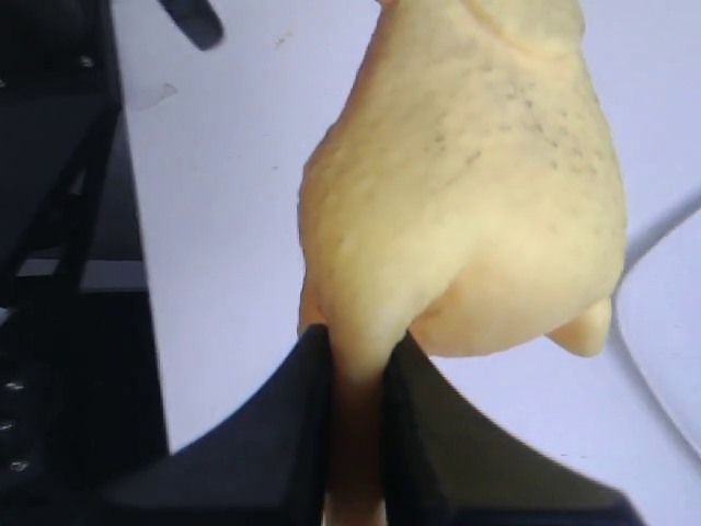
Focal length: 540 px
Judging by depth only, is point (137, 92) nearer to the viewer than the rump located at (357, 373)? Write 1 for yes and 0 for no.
0
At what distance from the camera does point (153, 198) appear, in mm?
436mm.
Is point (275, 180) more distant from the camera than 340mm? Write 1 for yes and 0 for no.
1
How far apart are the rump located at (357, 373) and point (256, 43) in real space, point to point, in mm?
431mm.
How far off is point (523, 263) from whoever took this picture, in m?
0.110m.
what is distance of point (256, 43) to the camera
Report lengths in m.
0.476m.
